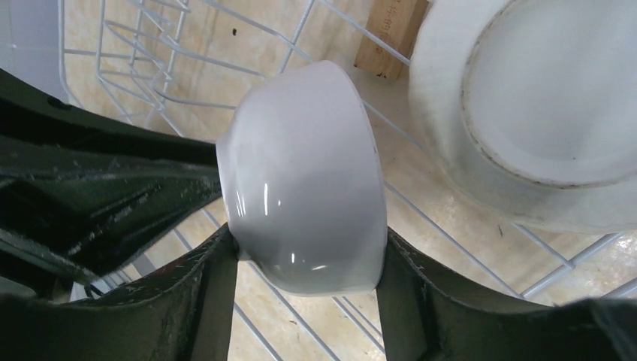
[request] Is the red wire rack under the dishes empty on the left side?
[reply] The wire rack isn't red, it's a whitish-grey colour.
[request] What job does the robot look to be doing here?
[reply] It looks to be placing dishes in a wire dish rack or taking them out.
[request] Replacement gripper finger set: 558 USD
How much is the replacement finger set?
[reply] The replacement gripper finger set costs 558 USD.
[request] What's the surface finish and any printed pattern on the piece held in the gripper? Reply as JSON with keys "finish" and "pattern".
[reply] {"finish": "glossy", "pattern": "none visible"}
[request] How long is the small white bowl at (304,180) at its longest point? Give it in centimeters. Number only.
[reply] 9.0
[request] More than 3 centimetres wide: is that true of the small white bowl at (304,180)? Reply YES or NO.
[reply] YES
